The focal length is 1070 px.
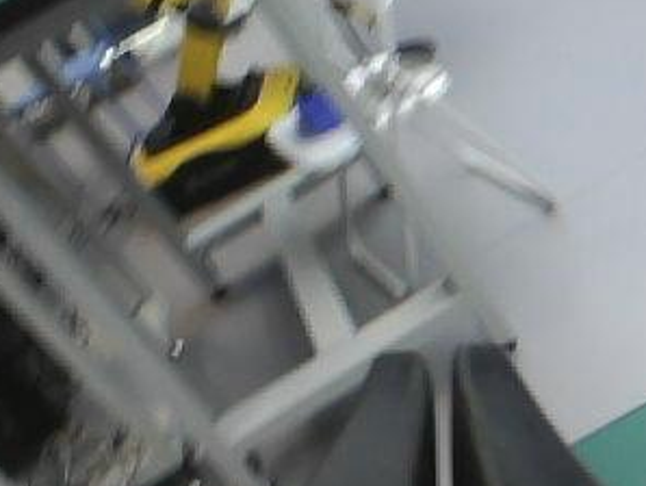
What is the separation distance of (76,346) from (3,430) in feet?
1.00

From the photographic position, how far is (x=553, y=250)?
7.484ft

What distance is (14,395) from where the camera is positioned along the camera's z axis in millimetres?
2291

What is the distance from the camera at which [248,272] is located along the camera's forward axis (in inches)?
111.50

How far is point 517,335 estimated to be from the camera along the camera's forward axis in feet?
6.88

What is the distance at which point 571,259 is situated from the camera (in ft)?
7.28

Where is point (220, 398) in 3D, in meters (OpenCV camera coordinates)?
(-0.218, 0.332, 2.393)

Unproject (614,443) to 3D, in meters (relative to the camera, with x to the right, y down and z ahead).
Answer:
(0.174, 0.120, 0.641)

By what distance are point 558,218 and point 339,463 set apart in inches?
92.37

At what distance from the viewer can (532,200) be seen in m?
2.45

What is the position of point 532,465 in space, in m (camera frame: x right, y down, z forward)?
(0.018, 0.019, 0.090)

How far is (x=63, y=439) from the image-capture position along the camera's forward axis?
2.31 m

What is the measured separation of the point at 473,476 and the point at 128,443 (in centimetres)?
215.7

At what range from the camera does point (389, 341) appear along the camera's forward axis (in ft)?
6.75

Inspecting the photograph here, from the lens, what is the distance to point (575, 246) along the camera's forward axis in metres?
2.25
